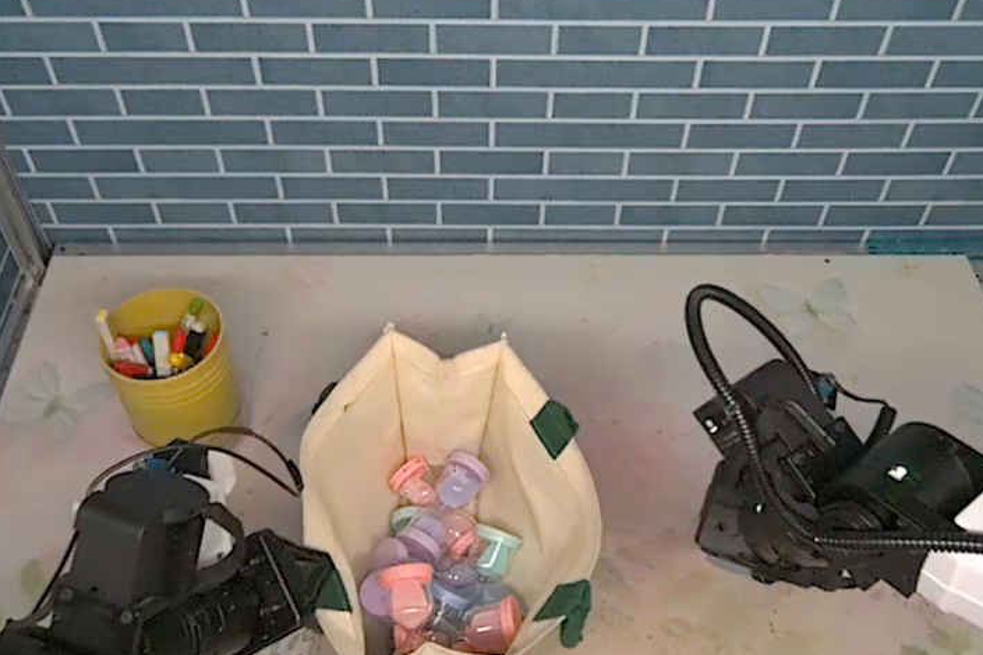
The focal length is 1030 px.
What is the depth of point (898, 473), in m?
0.547
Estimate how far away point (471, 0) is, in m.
1.013
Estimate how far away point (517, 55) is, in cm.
106.7
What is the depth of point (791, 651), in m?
0.919
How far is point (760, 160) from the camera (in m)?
1.167
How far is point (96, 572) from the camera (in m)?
0.540
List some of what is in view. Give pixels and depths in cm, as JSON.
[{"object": "purple hourglass lying far", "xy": [458, 474], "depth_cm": 95.0}, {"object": "pink hourglass", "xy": [409, 474], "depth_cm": 97.1}]
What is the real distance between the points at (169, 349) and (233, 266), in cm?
29.1
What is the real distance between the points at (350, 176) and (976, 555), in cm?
84.3
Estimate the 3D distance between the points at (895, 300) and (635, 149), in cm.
36.2
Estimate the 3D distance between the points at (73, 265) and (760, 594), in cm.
87.2
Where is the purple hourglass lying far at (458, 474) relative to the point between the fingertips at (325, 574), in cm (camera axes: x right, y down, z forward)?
9.1, -4.7, 20.3
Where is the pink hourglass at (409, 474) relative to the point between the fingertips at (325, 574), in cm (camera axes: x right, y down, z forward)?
4.4, -4.4, 22.4
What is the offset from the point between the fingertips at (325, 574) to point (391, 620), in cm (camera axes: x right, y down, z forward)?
4.1, 5.2, 6.8
